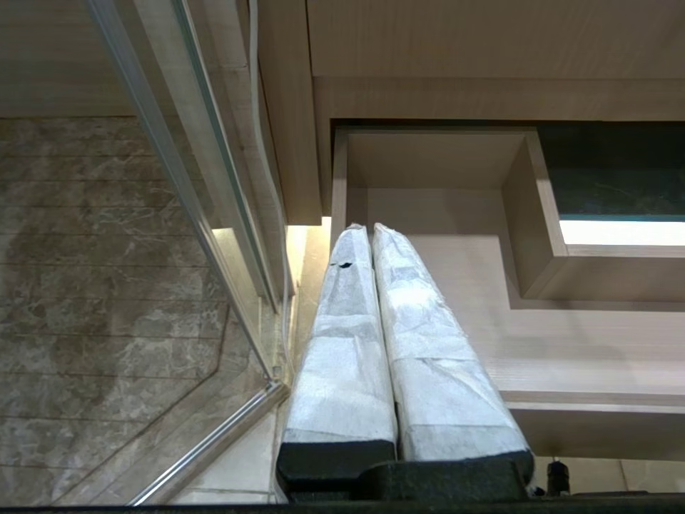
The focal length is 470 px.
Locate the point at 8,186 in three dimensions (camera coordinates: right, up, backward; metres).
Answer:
(-0.794, 0.167, -1.087)

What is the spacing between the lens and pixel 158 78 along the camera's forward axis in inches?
13.42

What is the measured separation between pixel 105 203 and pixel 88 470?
577 millimetres

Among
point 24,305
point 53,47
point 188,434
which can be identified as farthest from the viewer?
point 53,47

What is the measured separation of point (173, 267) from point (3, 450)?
0.424 meters

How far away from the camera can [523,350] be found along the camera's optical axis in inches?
24.44

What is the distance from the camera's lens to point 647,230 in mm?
764

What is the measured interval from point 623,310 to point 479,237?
0.217 m

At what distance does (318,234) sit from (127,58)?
735mm

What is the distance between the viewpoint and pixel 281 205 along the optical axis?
2.377 ft

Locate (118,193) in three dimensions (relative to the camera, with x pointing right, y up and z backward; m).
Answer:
(-0.519, 0.145, -1.067)

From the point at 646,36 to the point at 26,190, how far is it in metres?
1.214

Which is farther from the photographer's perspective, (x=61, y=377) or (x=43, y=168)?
(x=43, y=168)

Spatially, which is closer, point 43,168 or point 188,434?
point 188,434

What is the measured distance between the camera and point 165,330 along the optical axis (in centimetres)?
88.1

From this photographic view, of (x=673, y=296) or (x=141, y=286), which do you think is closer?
(x=673, y=296)

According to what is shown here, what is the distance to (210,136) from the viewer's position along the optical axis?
1.590ft

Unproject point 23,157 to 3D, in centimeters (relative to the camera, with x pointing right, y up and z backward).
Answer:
(-79.3, 24.7, -113.9)

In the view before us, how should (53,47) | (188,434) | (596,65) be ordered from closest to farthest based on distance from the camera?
(596,65) → (188,434) → (53,47)

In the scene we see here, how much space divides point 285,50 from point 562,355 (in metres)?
0.511

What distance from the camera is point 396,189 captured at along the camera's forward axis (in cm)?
76.0

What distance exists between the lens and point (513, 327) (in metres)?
0.638

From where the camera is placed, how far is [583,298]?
65.5cm
